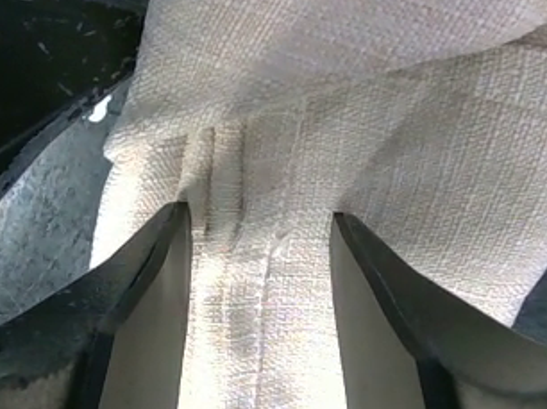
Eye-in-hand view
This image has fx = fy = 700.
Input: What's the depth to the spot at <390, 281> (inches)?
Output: 4.1 in.
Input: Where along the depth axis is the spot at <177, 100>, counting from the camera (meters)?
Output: 0.119 m.
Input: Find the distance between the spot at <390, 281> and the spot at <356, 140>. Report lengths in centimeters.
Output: 3.9 cm.
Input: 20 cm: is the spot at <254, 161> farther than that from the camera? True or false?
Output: False.
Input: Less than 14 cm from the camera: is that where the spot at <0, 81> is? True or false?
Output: True.
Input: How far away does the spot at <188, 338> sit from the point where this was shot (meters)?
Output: 0.169 m.
